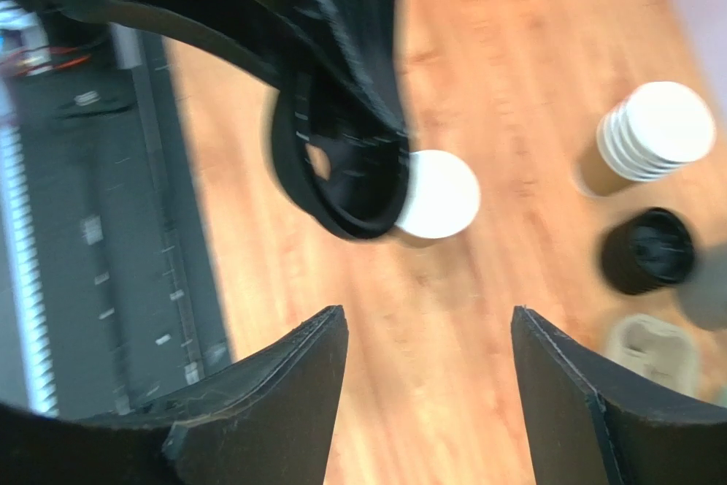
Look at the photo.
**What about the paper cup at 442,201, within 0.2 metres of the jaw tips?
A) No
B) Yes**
A) No

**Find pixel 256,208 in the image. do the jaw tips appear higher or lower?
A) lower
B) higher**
A) lower

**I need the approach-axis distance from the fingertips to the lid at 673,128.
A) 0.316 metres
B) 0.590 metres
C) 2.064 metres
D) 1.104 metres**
A) 0.316 metres

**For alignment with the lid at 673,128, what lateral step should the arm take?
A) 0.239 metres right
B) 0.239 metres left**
A) 0.239 metres right

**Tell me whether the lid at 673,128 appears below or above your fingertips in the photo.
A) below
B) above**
B) above

